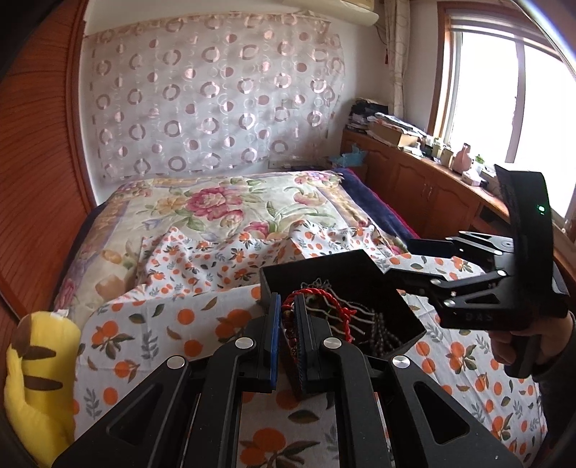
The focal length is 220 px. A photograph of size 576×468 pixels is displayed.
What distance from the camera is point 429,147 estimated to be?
143.5 cm

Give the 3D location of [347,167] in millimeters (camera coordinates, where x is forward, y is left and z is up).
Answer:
(1730, -504, 649)

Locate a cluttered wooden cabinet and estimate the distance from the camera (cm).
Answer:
(424, 172), 125.8 cm

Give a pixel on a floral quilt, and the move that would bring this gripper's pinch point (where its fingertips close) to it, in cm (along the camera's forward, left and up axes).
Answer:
(216, 201), offset (86.1, 33.6, 23.8)

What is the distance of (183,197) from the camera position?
101.2cm

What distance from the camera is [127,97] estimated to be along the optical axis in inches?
44.63

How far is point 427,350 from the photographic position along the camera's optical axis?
0.21 m

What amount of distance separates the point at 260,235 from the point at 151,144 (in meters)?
1.51

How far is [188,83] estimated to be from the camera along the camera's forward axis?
1.29 m

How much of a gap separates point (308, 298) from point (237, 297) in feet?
0.28

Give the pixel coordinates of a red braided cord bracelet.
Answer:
[336,306]

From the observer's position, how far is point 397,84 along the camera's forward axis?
4.757 ft

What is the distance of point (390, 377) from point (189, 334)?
213 millimetres

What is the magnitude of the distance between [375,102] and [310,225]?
185.2 cm

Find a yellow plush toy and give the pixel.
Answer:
(39, 378)

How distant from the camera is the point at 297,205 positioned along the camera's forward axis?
101.6 cm

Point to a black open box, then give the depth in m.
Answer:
[363,268], 0.253 m

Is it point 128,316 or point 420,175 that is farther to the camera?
point 420,175

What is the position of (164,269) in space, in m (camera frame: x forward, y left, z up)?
(0.580, 0.363, -0.072)

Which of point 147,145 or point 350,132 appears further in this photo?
point 350,132

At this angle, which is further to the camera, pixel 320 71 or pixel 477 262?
pixel 320 71

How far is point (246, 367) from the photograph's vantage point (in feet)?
0.23
